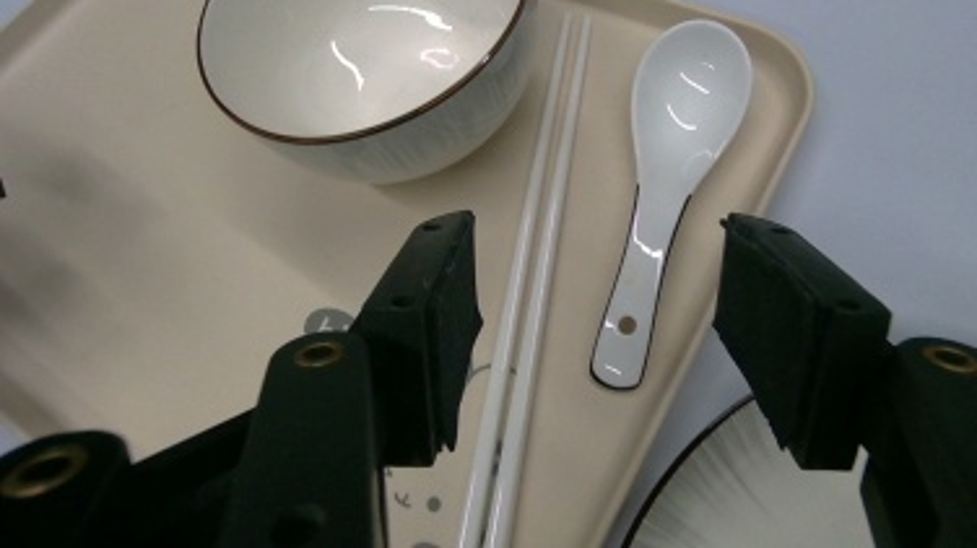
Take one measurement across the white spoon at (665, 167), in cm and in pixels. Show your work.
Actual size ~ 13.5 cm
Edges: (595, 378), (714, 23)
Size in the image = sqrt((714 - 595)**2 + (378 - 23)**2) = 374 px
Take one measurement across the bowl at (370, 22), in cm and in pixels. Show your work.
Actual size ~ 10.8 cm
Edges: (198, 54), (531, 54)
Size in the image = 531 - 198 = 333 px
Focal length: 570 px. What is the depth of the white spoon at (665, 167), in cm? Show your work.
Distance = focal length * actual size / size in the image = 570 * 13.5 / 374 = 20.6 cm
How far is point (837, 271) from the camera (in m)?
0.082
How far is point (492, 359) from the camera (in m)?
0.193
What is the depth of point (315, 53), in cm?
21.5
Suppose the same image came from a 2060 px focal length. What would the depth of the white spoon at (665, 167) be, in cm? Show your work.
Distance = focal length * actual size / size in the image = 2060 * 13.5 / 374 = 74.4 cm
